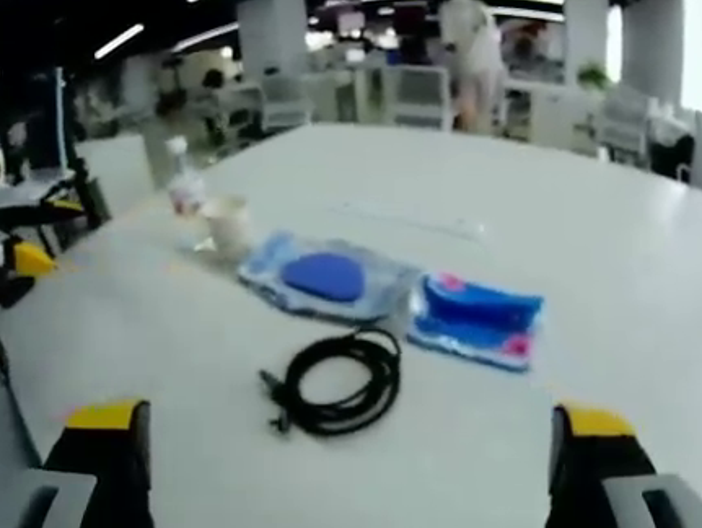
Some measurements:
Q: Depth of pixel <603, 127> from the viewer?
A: 219 cm
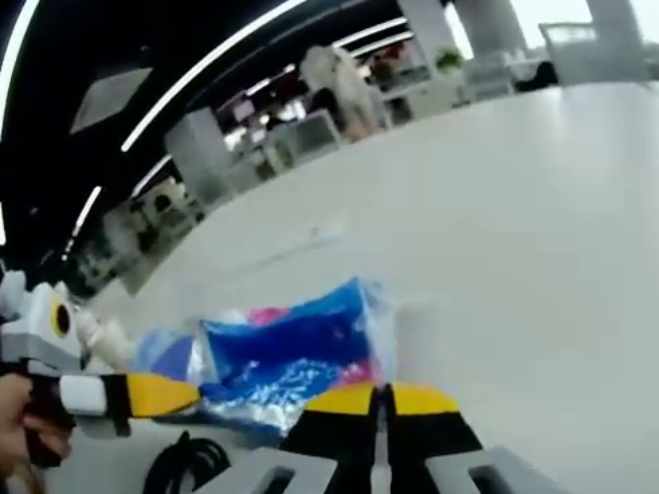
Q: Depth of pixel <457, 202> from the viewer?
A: 27 cm
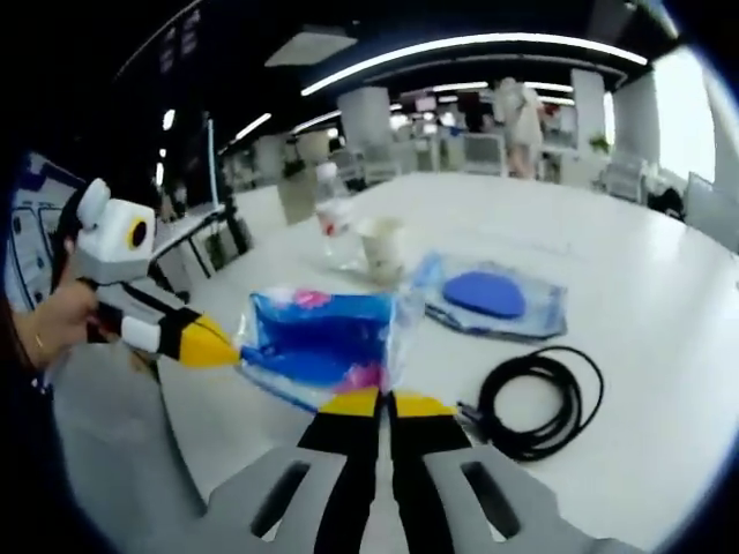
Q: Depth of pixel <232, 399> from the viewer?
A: 22 cm
